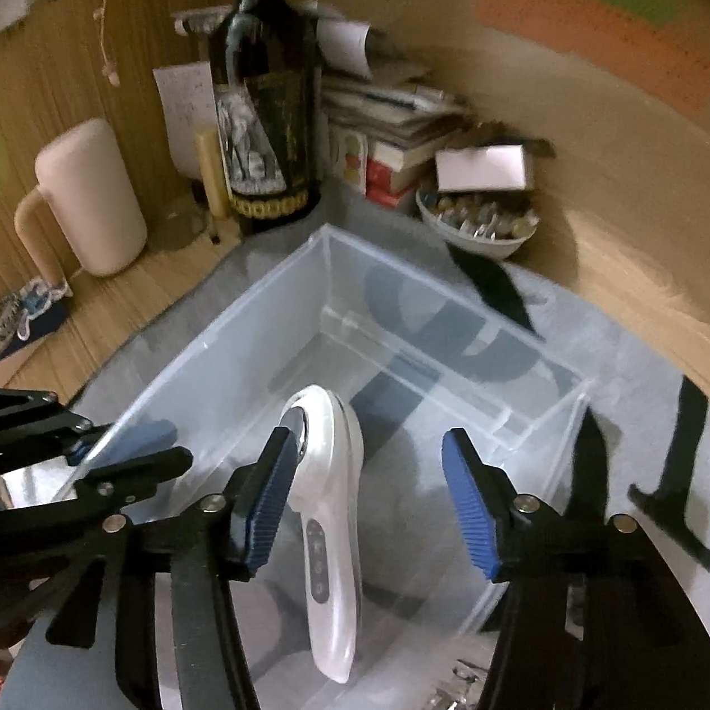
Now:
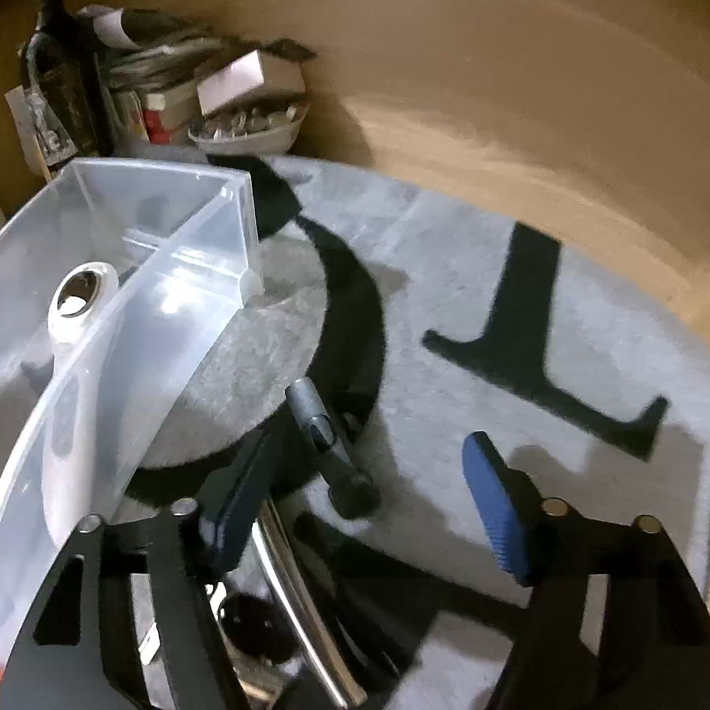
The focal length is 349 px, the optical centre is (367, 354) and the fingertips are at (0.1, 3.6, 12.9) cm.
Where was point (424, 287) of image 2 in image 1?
[631, 443]
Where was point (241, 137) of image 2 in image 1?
[489, 239]
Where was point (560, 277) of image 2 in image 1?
[704, 434]
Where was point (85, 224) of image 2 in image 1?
[319, 300]
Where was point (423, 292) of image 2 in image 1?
[630, 448]
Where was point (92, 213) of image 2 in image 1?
[328, 290]
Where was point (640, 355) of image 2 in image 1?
out of view
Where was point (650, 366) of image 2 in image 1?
out of view
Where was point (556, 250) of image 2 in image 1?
[705, 408]
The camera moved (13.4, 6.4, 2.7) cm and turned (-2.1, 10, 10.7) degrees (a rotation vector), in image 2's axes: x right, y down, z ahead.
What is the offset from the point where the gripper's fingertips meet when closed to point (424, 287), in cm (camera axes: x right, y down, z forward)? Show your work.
Same point in image 1: (631, 443)
Lens distortion: too large to triangulate
Estimated depth ~ 20.4 cm
Right of the camera ~ 3.5 cm
Down from the camera ~ -4.0 cm
From the fingertips = (right, down, depth) - fingertips = (3.5, -4.0, 20.4) - (0.1, 3.6, 12.9) = (3.4, -7.6, 7.5) cm
Between the fingers? no
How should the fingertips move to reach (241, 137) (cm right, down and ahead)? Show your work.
Same point in image 1: (489, 239)
Lens distortion: too large to triangulate
Estimated depth ~ 22.6 cm
Right of the camera ~ -10.1 cm
Down from the camera ~ -17.3 cm
From the fingertips = (right, down, depth) - fingertips = (-10.1, -17.3, 22.6) - (0.1, 3.6, 12.9) = (-10.2, -20.9, 9.7) cm
Between the fingers? no
